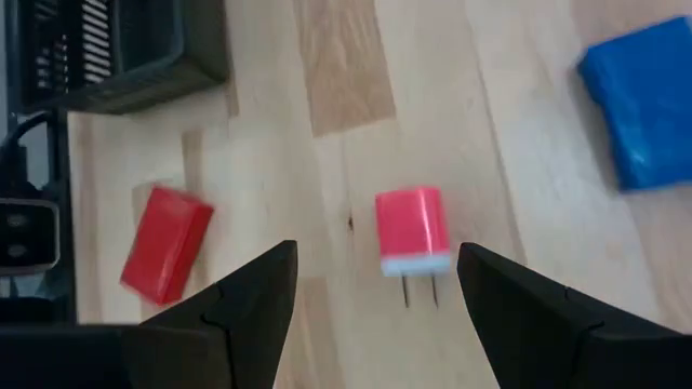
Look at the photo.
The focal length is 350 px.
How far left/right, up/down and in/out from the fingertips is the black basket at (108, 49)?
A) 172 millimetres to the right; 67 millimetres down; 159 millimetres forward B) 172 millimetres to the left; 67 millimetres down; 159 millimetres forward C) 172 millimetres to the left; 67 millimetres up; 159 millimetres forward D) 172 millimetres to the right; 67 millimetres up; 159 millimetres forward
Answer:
C) 172 millimetres to the left; 67 millimetres up; 159 millimetres forward
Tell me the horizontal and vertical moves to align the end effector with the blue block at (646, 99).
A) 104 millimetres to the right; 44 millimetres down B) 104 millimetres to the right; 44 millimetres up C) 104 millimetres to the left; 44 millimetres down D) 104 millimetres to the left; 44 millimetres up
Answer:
B) 104 millimetres to the right; 44 millimetres up
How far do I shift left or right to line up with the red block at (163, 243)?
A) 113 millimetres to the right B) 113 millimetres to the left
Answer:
B) 113 millimetres to the left
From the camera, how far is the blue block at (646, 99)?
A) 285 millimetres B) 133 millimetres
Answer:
B) 133 millimetres
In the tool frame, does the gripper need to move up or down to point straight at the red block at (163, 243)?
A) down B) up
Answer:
A) down
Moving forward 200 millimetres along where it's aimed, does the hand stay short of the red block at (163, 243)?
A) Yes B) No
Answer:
B) No
